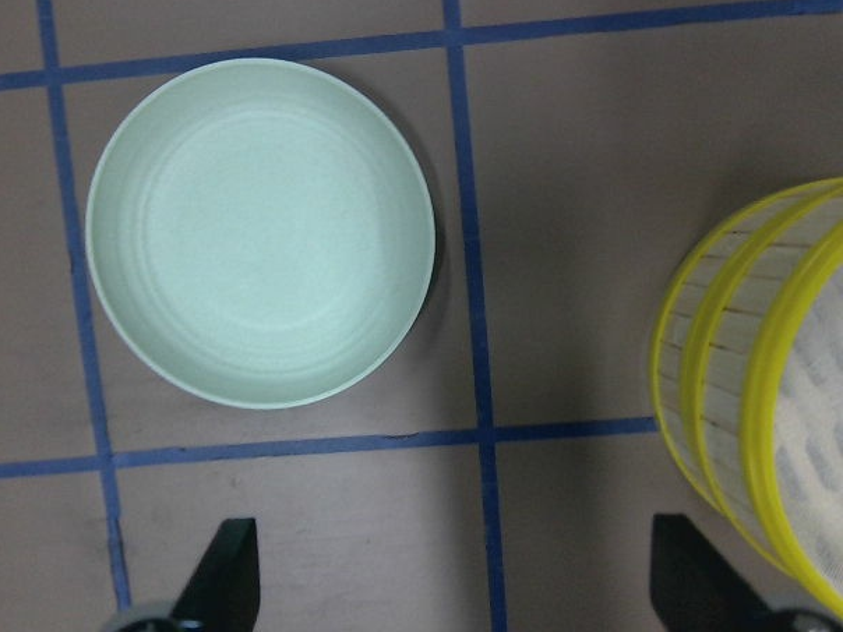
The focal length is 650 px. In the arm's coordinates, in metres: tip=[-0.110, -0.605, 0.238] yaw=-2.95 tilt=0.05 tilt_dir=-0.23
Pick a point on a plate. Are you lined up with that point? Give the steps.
Plate: at (261, 214)
Where the gripper would land: (439, 360)
Gap right in the image ≈ -0.107 m
Gap up in the image ≈ 0.091 m
Image right, in the arm's axes = (cos(yaw), sin(yaw)) = (cos(-2.95), sin(-2.95)) = (-0.982, -0.190)
Image up, in the arm's axes = (-sin(yaw), cos(yaw)) = (0.190, -0.982)
Move = gap right × image right + gap up × image up = -0.107 × (-0.982, -0.190) + 0.091 × (0.190, -0.982) = (0.122, -0.069) m
New position = tip + move = (-0.110, -0.605) + (0.122, -0.069) = (0.012, -0.674) m
Length of the move = √(0.122² + (-0.069)²) = 0.140 m
Lined up (within 0.02 m)? 0.140 ≥ 0.02, so no
